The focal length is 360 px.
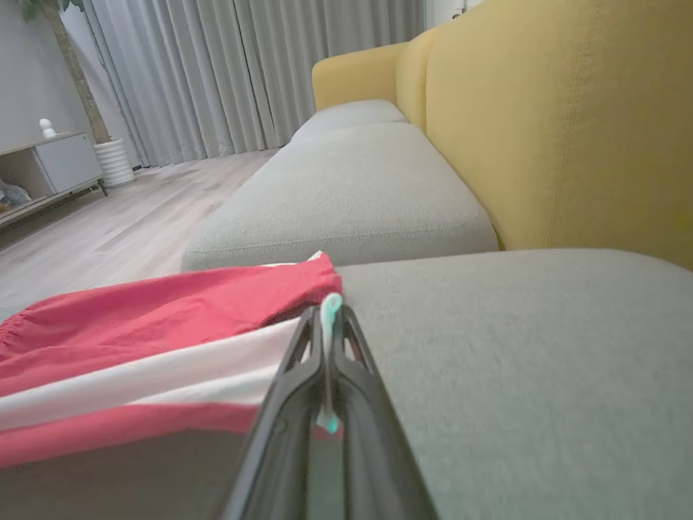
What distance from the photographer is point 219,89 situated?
3373mm

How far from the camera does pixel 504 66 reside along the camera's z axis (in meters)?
0.593

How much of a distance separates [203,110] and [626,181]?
3704 millimetres

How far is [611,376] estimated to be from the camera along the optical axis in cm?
22.8

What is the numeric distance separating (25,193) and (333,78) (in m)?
2.246

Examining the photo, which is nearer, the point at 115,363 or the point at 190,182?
the point at 115,363

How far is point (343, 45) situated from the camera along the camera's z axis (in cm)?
321.2

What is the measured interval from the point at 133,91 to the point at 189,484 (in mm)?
4137

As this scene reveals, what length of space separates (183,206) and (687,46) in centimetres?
222.3

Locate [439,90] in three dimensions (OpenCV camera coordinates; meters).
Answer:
(0.281, -0.515, 1.146)

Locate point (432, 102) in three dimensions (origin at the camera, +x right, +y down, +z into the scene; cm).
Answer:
(29.2, -54.2, 129.2)

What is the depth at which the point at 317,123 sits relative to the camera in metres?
1.891

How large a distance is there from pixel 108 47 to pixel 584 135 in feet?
13.571

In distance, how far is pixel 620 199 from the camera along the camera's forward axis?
45.9 cm

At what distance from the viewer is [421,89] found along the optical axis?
4.885ft

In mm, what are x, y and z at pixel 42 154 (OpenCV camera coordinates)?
(-1949, -686, 2186)

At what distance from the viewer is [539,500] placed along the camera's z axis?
0.164m

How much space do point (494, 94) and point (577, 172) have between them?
0.245 meters

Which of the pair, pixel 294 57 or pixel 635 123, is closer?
pixel 635 123

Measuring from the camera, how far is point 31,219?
2441mm

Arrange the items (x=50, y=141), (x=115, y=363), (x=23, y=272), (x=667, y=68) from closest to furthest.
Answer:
(x=115, y=363)
(x=667, y=68)
(x=23, y=272)
(x=50, y=141)

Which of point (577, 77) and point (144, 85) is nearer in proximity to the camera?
point (577, 77)

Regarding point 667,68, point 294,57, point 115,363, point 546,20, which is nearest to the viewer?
point 115,363
